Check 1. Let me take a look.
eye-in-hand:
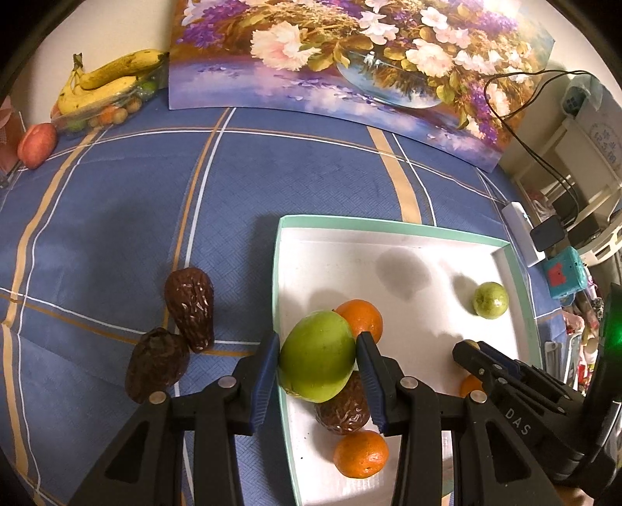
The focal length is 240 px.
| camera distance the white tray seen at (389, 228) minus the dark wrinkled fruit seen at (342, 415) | 2.9in |
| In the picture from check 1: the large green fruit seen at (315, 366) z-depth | 4.1in |
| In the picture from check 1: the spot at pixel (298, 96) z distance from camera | 10.1in |
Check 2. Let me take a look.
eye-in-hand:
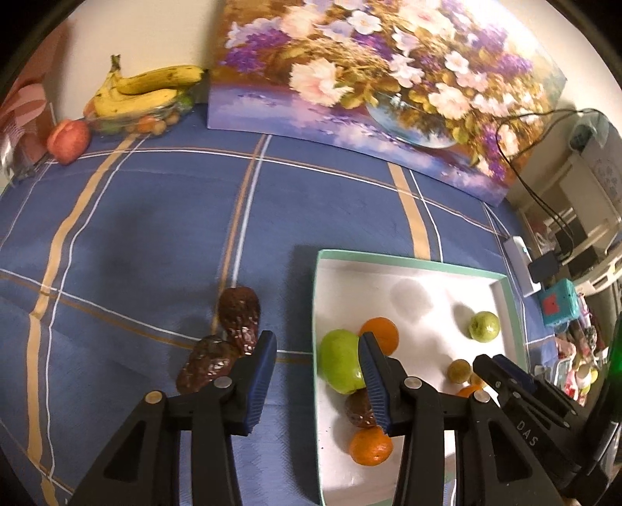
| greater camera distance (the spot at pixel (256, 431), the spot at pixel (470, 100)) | the spot at pixel (470, 100) |
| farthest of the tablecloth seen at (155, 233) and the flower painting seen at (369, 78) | the flower painting |
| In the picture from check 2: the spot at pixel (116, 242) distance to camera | 7.2in |
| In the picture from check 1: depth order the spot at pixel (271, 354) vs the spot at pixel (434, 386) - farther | the spot at pixel (434, 386) |
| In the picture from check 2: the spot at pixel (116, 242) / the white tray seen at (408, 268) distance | 12.3in |
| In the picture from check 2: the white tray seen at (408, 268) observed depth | 9.5in |
